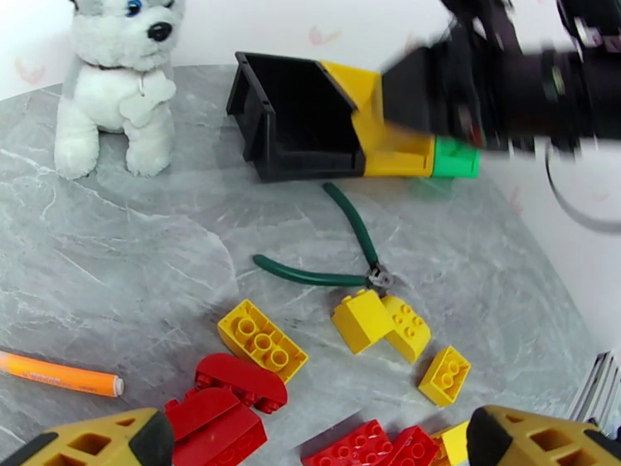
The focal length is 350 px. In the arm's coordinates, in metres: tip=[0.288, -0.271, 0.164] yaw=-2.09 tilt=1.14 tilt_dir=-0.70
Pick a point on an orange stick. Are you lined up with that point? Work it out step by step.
Orange stick: pixel (56, 375)
Going straight down, the gripper lands at: (244, 454)
Error right in the image ≈ -0.141 m
Error up in the image ≈ 0.024 m
Image right, in the arm's axes = (cos(yaw), sin(yaw)) = (cos(-2.09), sin(-2.09)) = (-0.496, -0.868)
Image up, in the arm's axes = (-sin(yaw), cos(yaw)) = (0.868, -0.496)
Move = error right × image right + error up × image up = -0.141 × (-0.496, -0.868) + 0.024 × (0.868, -0.496) = (0.091, 0.110) m
New position = tip + move = (0.288, -0.271) + (0.091, 0.110) = (0.379, -0.161) m
Distance to move = √(0.091² + 0.110²) = 0.143 m
Lined up (within 0.02 m)? 0.143 ≥ 0.02, so no
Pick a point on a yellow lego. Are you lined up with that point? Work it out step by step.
Yellow lego: pixel (247, 332)
Going straight down, the gripper lands at: (244, 454)
Error right in the image ≈ -0.004 m
Error up in the image ≈ 0.090 m
Image right, in the arm's axes = (cos(yaw), sin(yaw)) = (cos(-2.09), sin(-2.09)) = (-0.496, -0.868)
Image up, in the arm's axes = (-sin(yaw), cos(yaw)) = (0.868, -0.496)
Move = error right × image right + error up × image up = -0.004 × (-0.496, -0.868) + 0.090 × (0.868, -0.496) = (0.080, -0.041) m
New position = tip + move = (0.288, -0.271) + (0.080, -0.041) = (0.368, -0.312) m
Distance to move = √(0.080² + (-0.041)²) = 0.090 m
Lined up (within 0.02 m)? 0.090 ≥ 0.02, so no
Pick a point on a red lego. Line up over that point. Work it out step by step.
Red lego: pixel (346, 459)
Going straight down, the gripper lands at: (244, 454)
Error right in the image ≈ 0.072 m
Error up in the image ≈ -0.001 m
Image right, in the arm's axes = (cos(yaw), sin(yaw)) = (cos(-2.09), sin(-2.09)) = (-0.496, -0.868)
Image up, in the arm's axes = (-sin(yaw), cos(yaw)) = (0.868, -0.496)
Move = error right × image right + error up × image up = 0.072 × (-0.496, -0.868) + (-0.001) × (0.868, -0.496) = (-0.037, -0.062) m
New position = tip + move = (0.288, -0.271) + (-0.037, -0.062) = (0.251, -0.333) m
Distance to move = √((-0.037)² + (-0.062)²) = 0.072 m
Lined up before the move (within 0.02 m)? 0.072 ≥ 0.02, so no
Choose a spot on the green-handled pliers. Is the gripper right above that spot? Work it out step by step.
Green-handled pliers: pixel (378, 279)
Going straight down, the gripper lands at: (244, 454)
Error right in the image ≈ 0.114 m
Error up in the image ≈ 0.167 m
Image right, in the arm's axes = (cos(yaw), sin(yaw)) = (cos(-2.09), sin(-2.09)) = (-0.496, -0.868)
Image up, in the arm's axes = (-sin(yaw), cos(yaw)) = (0.868, -0.496)
Move = error right × image right + error up × image up = 0.114 × (-0.496, -0.868) + 0.167 × (0.868, -0.496) = (0.088, -0.182) m
New position = tip + move = (0.288, -0.271) + (0.088, -0.182) = (0.376, -0.453) m
Distance to move = √(0.088² + (-0.182)²) = 0.202 m
Lined up (within 0.02 m)? 0.202 ≥ 0.02, so no
